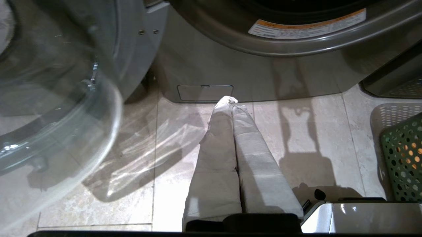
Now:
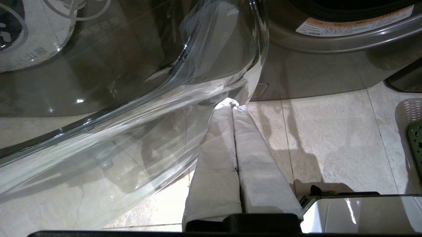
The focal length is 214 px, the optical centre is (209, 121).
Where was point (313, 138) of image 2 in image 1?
[283, 142]
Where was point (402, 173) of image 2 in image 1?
[371, 180]
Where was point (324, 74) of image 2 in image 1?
[289, 77]
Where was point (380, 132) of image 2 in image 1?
[353, 137]
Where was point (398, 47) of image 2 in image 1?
[358, 52]
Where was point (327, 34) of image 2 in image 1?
[283, 36]
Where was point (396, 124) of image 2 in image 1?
[370, 130]
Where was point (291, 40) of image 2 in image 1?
[246, 43]
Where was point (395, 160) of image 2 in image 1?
[366, 166]
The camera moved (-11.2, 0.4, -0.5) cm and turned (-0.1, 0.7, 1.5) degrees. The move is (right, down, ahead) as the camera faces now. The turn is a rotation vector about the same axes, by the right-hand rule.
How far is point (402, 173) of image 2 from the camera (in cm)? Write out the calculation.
In image 1: (371, 180)
Lens distortion: small
Corrected for the turn = (371, 180) rotated by (0.1, -0.7, -1.5) degrees = (368, 175)
Parallax in x = 368 − 402 = -34 px
Pixels from centre = 368 − 209 = 159 px
Depth = (focal length × move right − pixels from centre × move ahead) / parallax = (214 × (-11.2) − 159 × (-0.5)) / (-34) = (-2396.8 − (-79.5)) / (-34) = -2317.3 / (-34) = 68.2 cm
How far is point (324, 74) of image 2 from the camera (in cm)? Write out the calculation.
In image 1: (289, 77)
Lens distortion: small
Corrected for the turn = (289, 77) rotated by (0.1, -0.7, -1.5) degrees = (285, 75)
Parallax in x = 285 − 324 = -39 px
Pixels from centre = 285 − 209 = 76 px
Depth = (focal length × move right − pixels from centre × move ahead) / parallax = (214 × (-11.2) − 76 × (-0.5)) / (-39) = (-2396.8 − (-38)) / (-39) = -2358.8 / (-39) = 60.5 cm
